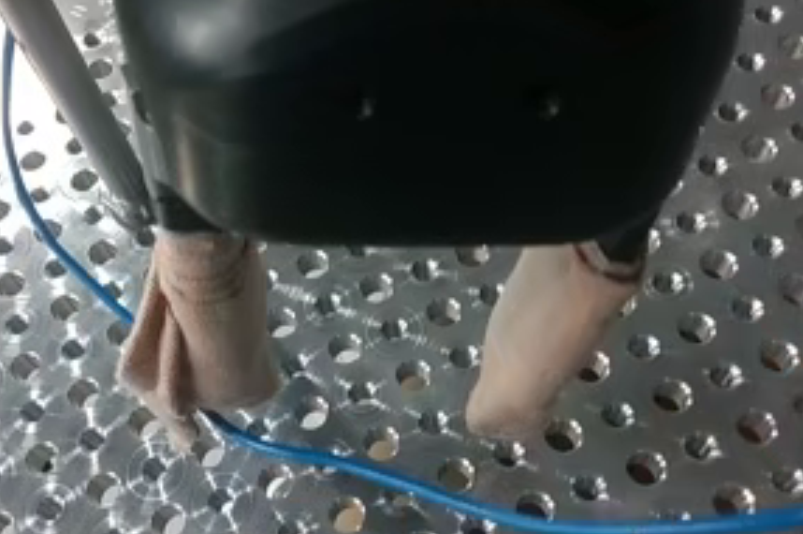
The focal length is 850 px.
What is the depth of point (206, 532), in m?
0.211
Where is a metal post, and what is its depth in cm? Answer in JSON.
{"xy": [113, 164], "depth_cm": 23.7}
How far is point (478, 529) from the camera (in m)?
0.204
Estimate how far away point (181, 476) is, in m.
0.219
